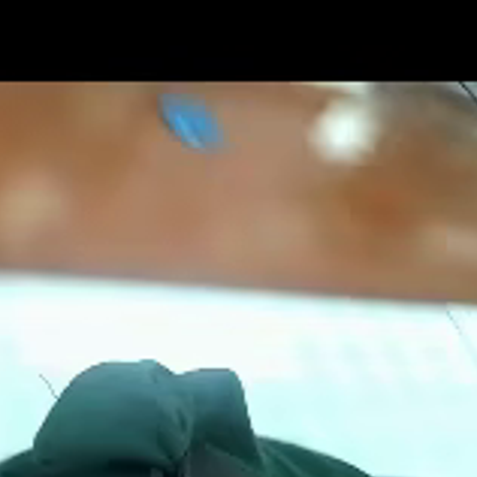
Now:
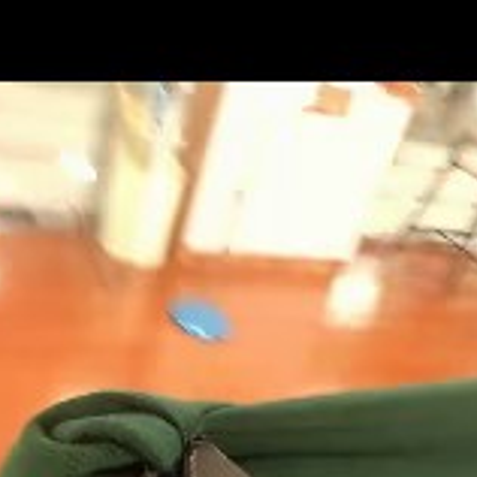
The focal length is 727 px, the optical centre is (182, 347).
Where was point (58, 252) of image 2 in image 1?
out of view
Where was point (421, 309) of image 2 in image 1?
[415, 152]
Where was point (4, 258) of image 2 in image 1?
out of view
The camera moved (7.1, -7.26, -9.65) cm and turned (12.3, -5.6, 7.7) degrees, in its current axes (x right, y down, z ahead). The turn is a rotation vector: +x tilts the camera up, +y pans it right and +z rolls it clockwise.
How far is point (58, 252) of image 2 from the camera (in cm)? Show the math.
In image 1: out of view, so can't triangulate
Depth ≈ 146.5 cm
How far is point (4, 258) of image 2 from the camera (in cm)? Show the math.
In image 1: out of view, so can't triangulate
Depth ≈ 139.4 cm
